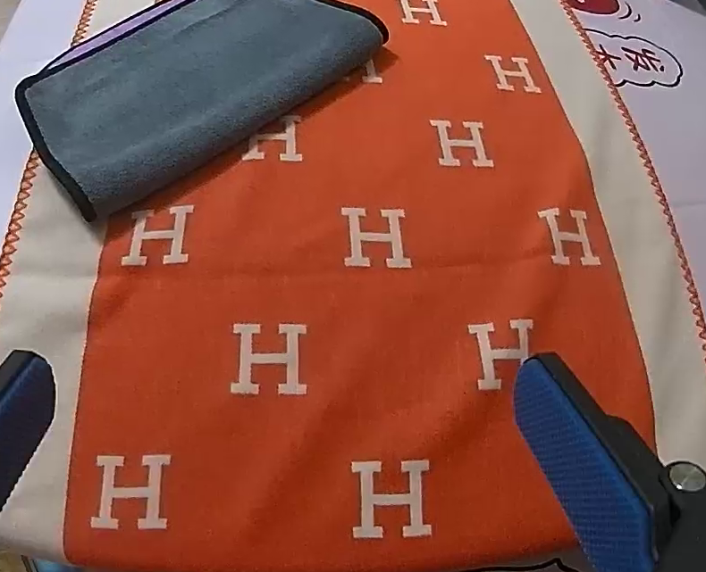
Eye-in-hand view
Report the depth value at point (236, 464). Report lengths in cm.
I'd say 30.4 centimetres.

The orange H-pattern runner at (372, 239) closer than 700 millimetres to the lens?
yes

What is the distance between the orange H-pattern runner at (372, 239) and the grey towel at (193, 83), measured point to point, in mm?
roughly 198 millimetres

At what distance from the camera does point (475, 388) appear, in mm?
Close to 336 millimetres.

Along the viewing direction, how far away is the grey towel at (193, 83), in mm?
Close to 413 millimetres.

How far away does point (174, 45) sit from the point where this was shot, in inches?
It's about 17.0 inches away.

